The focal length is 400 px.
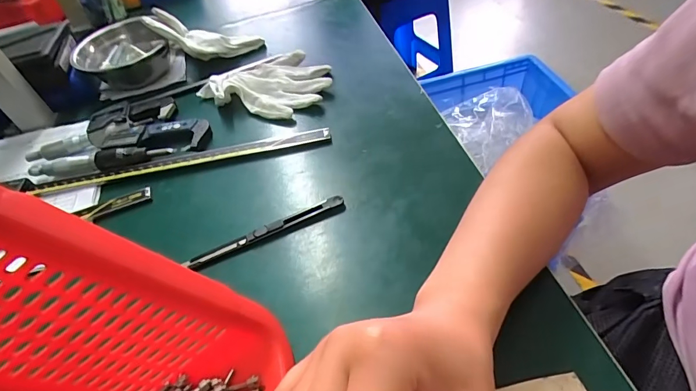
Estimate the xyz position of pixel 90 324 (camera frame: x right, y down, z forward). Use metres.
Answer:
(-0.127, 0.064, 0.195)

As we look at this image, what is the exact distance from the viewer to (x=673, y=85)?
0.708 feet

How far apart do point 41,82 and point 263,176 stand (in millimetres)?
303

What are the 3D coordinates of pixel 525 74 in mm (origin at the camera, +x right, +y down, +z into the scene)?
(365, -250, 817)

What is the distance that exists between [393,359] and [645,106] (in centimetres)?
20.9

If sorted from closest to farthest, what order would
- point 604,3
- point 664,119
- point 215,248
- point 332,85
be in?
point 664,119
point 215,248
point 332,85
point 604,3

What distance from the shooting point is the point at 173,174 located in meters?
0.394

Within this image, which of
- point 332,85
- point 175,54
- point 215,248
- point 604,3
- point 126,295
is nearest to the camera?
point 126,295

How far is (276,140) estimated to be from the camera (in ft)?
1.330

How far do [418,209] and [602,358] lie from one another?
0.524 feet

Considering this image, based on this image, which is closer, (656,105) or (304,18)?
(656,105)

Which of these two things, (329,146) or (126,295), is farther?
(329,146)

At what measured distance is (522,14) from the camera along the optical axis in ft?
6.561

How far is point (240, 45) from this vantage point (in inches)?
20.35

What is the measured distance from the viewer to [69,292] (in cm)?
17.9

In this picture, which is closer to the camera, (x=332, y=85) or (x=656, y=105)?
(x=656, y=105)

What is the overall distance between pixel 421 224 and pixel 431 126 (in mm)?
120

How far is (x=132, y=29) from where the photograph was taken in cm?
50.4

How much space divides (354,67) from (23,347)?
0.397 m

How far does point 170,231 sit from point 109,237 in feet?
0.578

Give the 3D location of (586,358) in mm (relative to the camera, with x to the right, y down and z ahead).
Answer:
(153, 104, 254)

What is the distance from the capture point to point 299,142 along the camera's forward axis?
1.315ft

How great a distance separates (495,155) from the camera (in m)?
0.735
